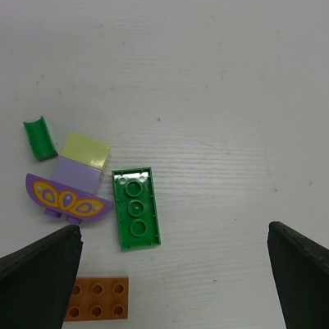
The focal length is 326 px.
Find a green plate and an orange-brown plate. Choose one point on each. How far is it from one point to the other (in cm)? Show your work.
Green plate: at (138, 209), depth ≈ 26.5 cm
Orange-brown plate: at (94, 299), depth ≈ 24.5 cm
Gap across the image ≈ 7.3 cm
Depth gap = 26.5 - 24.5 = 2.0 cm
Distance = √(gap across the image² + depth gap²) = √(7.3² + 2.0²) = 7.6 cm
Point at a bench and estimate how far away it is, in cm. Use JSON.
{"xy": [249, 88], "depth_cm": 30.9}
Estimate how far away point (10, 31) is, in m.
0.267
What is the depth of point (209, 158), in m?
0.291
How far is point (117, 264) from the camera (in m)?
0.262
